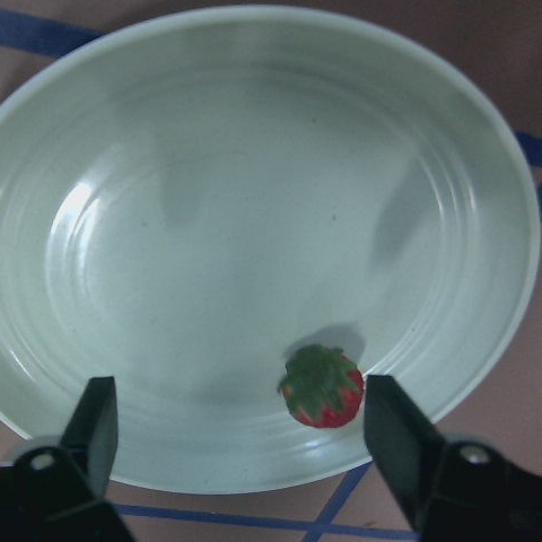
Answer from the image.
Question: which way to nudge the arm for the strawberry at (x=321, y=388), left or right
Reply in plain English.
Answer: To grasp the strawberry at (x=321, y=388), the jaws have to slide right.

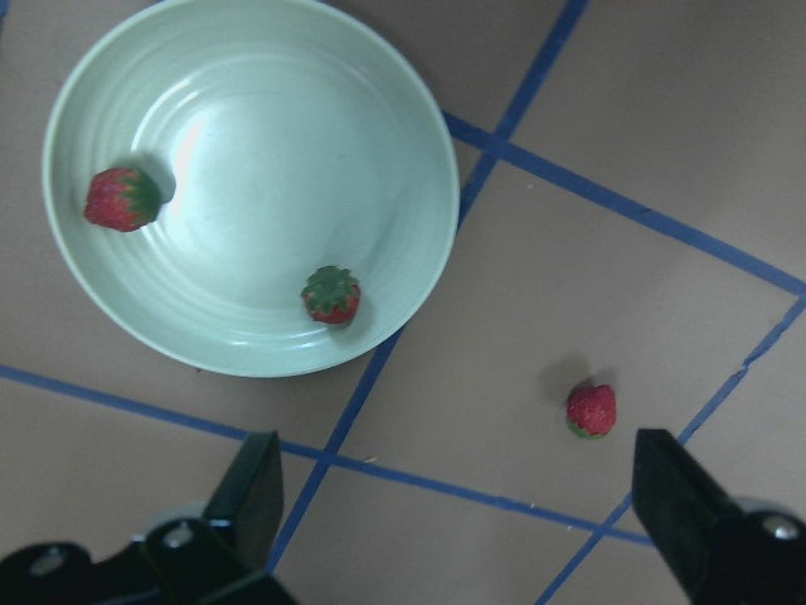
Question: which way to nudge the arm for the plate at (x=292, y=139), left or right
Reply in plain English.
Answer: To grasp the plate at (x=292, y=139), the jaws have to slide left.

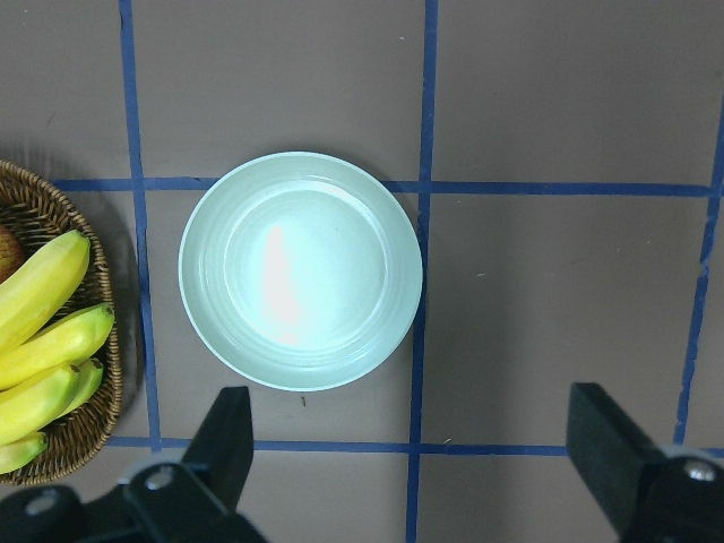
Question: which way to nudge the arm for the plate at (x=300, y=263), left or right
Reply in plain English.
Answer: To grasp the plate at (x=300, y=263), the jaws have to slide left.

